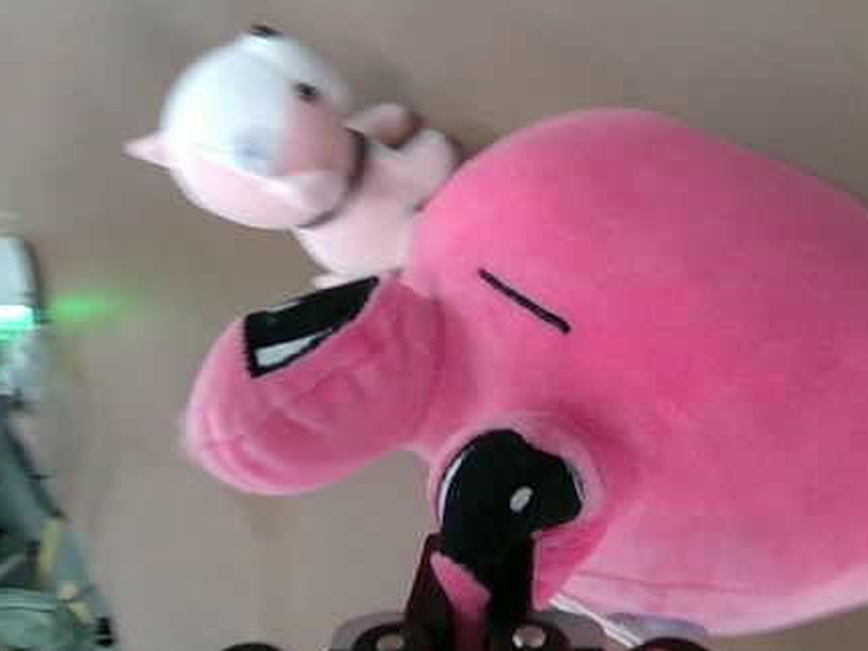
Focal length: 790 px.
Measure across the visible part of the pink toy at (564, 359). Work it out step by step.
Real size ≈ 14.0 cm
Opposite edges: (445, 186), (749, 629)
Size in the image = √((749 - 445)² + (629 - 186)²) = 537 px
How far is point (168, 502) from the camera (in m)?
0.841
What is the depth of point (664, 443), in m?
0.182
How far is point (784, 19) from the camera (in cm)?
38.5
